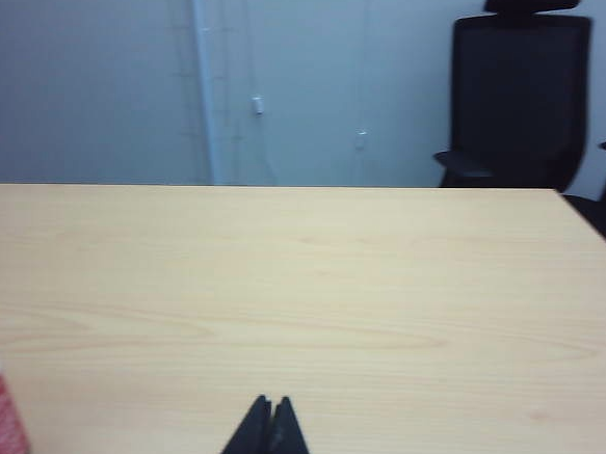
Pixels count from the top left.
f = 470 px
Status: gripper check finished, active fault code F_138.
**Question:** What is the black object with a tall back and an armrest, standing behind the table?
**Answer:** An office chair

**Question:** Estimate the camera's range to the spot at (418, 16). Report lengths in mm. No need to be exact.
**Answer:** 1670 millimetres

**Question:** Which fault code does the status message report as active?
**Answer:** The active fault code is F_138.

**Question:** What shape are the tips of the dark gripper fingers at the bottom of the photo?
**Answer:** Pointed, tapering upwards

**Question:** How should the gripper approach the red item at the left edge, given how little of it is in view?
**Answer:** Move the camera left to see the whole item before trying to grasp it.

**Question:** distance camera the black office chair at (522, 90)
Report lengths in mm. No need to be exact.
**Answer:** 1402 millimetres

